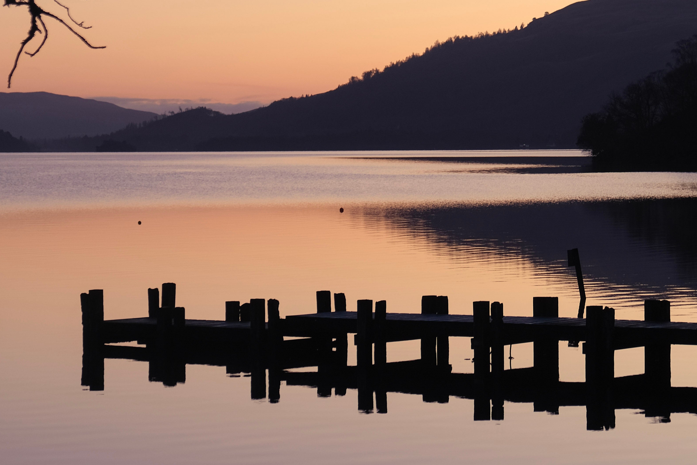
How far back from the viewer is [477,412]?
79.0 feet

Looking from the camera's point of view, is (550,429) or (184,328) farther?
(184,328)

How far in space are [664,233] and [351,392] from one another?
50786mm

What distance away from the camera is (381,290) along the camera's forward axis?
48.5 m

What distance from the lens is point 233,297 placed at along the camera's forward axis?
46692 millimetres

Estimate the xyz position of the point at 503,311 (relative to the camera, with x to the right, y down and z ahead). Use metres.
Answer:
(4.04, 2.05, 33.84)

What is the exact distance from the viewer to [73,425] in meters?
25.1

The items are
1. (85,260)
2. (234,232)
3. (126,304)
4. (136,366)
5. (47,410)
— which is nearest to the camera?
(47,410)

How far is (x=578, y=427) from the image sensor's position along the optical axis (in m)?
23.0

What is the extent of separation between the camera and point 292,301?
44.6m

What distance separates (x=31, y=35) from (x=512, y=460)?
39.3ft

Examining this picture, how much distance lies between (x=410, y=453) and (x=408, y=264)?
36802 mm

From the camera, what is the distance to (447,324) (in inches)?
973

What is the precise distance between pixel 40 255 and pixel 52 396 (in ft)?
129

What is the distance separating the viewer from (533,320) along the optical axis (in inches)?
928

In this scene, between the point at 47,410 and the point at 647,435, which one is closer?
the point at 647,435

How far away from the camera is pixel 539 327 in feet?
76.2

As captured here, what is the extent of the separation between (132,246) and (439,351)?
156 ft

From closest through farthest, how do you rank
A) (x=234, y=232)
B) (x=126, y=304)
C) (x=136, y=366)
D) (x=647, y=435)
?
(x=647, y=435), (x=136, y=366), (x=126, y=304), (x=234, y=232)

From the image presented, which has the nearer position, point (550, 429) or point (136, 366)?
point (550, 429)

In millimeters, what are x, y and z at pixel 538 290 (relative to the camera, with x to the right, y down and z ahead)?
(6860, 2114, 46791)

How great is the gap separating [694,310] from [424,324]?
17768mm

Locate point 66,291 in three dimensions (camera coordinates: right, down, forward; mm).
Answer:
(-10507, 2200, 49870)
